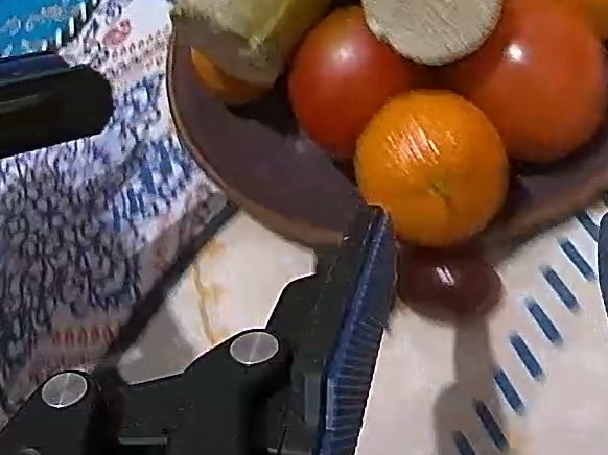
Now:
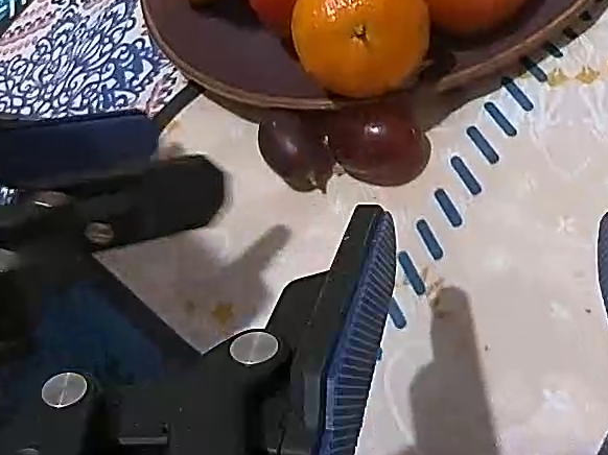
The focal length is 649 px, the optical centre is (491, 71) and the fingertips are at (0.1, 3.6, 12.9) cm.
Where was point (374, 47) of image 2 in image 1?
[455, 203]
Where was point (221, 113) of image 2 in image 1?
[270, 238]
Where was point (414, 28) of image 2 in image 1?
[494, 176]
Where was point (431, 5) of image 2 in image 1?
[508, 142]
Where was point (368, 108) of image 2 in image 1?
[441, 253]
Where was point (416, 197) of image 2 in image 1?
[491, 343]
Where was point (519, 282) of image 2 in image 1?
[601, 432]
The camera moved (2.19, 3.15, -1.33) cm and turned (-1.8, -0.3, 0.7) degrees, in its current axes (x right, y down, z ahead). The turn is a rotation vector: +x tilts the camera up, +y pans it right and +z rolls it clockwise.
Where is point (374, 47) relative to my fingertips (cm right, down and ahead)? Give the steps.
Match in image 1: (455, 203)
Lens distortion: small
With the camera's turn undone = (455, 203) rotated by (1.8, 0.3, -0.7) degrees = (460, 182)
Shift in y = 182 - 47 = 135 px
Pixels from centre = 182 - 71 = 111 px
Depth = (focal length * move down - pixels from centre * move ahead) / shift = (649 * 3.15 - 111 * (-1.33)) / 135 = (2044.35 - (-147.63)) / 135 = 2191.98 / 135 = 16.2 cm
Right of the camera = (x - centre x) * depth / focal length = (374 - 491) * 16.2 / 649 = -2.9 cm
Down from the camera = (y - centre y) * depth / focal length = (47 - 71) * 16.2 / 649 = -0.6 cm
Offset = (right, down, depth) - fingertips = (-2.9, -0.6, 16.2) - (0.1, 3.6, 12.9) = (-3.0, -4.2, 3.3) cm
Between the fingers? no
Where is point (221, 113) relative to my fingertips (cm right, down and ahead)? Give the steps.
Match in image 1: (270, 238)
Lens distortion: too large to triangulate
Depth: about 20.1 cm
Right of the camera: about -8.9 cm
Down from the camera: about 1.4 cm
Offset = (right, down, depth) - fingertips = (-8.9, 1.4, 20.1) - (0.1, 3.6, 12.9) = (-9.0, -2.2, 7.2) cm
Between the fingers? no
